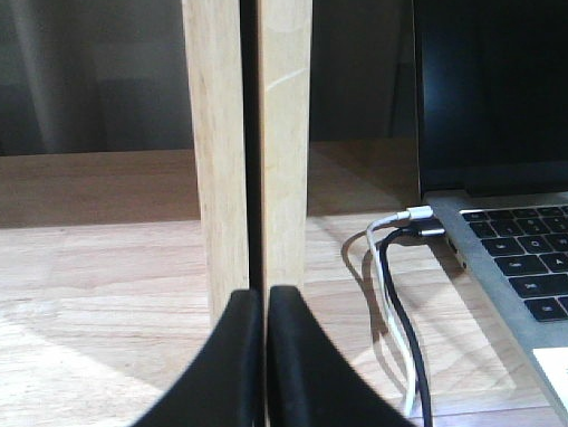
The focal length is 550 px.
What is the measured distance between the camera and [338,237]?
0.406 metres

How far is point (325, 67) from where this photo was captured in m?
0.588

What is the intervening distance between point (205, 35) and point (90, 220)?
1.010ft

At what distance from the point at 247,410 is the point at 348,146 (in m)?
0.471

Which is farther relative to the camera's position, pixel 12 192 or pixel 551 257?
pixel 12 192

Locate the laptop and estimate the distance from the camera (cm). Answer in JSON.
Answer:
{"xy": [545, 267], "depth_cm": 35.5}

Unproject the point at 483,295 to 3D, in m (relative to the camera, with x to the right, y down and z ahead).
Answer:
(0.119, 0.049, 0.339)

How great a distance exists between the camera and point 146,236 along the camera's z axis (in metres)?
0.402

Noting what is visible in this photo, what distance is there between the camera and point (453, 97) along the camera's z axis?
0.422 meters

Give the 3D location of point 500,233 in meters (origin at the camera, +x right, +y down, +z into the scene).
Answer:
(0.148, 0.013, 0.386)

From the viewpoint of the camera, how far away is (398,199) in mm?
448

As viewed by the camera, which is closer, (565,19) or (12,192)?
(565,19)

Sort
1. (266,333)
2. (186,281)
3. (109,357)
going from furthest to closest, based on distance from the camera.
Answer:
(186,281) > (109,357) > (266,333)

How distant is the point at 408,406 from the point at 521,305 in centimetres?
9.5

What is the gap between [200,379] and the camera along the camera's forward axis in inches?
3.23

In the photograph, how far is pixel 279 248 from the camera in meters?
0.188

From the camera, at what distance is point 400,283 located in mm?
364

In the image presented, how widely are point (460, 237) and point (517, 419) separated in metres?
0.129
